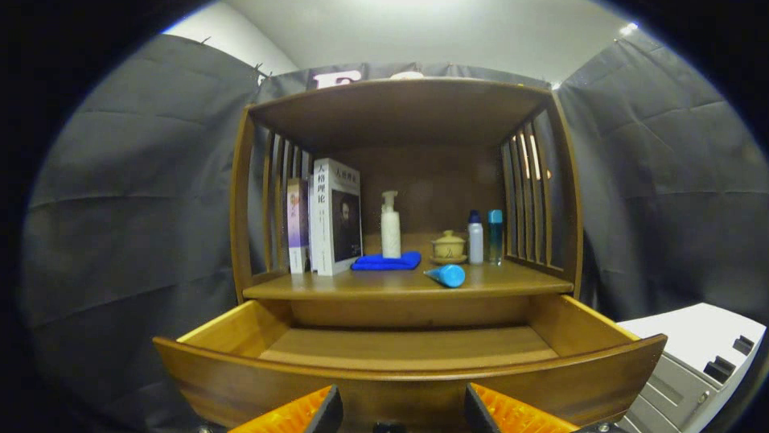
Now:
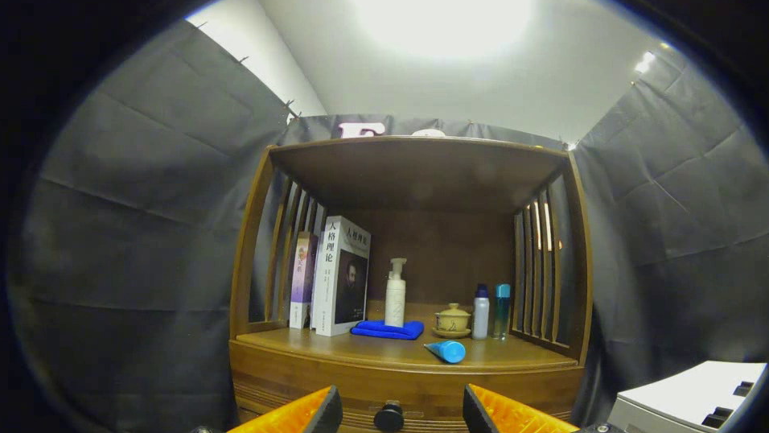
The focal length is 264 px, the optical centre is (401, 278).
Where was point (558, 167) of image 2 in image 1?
[542, 102]
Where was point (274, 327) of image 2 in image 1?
[277, 276]
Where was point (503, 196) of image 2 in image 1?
[488, 129]
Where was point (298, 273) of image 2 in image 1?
[293, 218]
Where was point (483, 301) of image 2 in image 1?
[476, 227]
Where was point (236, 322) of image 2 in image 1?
[239, 278]
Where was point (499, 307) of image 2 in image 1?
[493, 232]
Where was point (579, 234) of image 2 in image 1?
[567, 167]
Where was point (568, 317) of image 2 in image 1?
[560, 243]
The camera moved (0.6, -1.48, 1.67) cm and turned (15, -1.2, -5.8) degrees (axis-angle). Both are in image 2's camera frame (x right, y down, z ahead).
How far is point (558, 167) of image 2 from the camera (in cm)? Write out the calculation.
Match in image 1: (542, 102)
Lens distortion: too large to triangulate
Depth ≈ 36.7 cm
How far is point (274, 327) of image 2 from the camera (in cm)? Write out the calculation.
Match in image 1: (277, 276)
Lens distortion: too large to triangulate
Depth ≈ 47.2 cm
